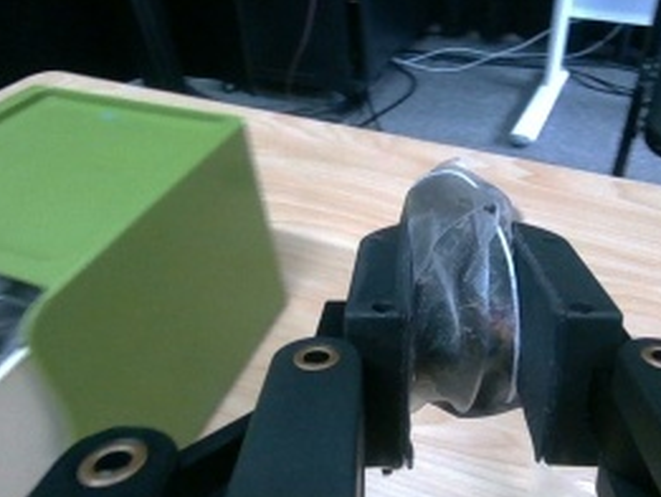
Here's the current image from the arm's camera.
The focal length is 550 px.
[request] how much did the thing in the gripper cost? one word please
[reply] unknown
[request] From the camera, how far is the green lid seen at (59, 234)? I need it in mm.
[reply] 220 mm
[request] From this vantage point, how far off is the surface at (110, 356)? I need it in mm.
[reply] 221 mm
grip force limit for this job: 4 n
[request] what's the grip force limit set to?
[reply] 4 n
[request] Give an estimate of the distance between the green lid seen at (59, 234) and the surface at (110, 356). I need it in mm.
[reply] 49 mm
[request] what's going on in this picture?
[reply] a black gripper is holding something wrapped in clear plastic over a wooden table, with a box off to the left.
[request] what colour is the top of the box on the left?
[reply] green
